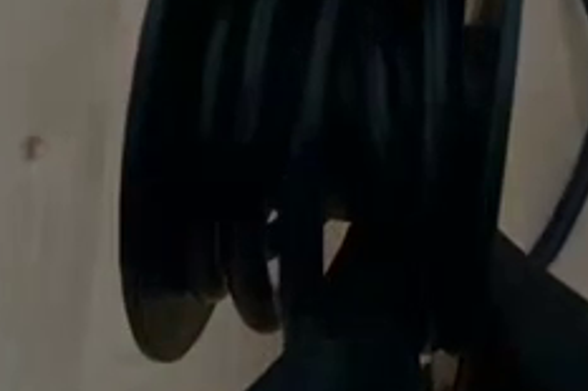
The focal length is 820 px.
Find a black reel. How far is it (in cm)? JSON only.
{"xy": [321, 102], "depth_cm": 8.8}
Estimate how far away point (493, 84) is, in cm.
9.0
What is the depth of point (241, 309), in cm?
9.5
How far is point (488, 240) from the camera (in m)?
0.09
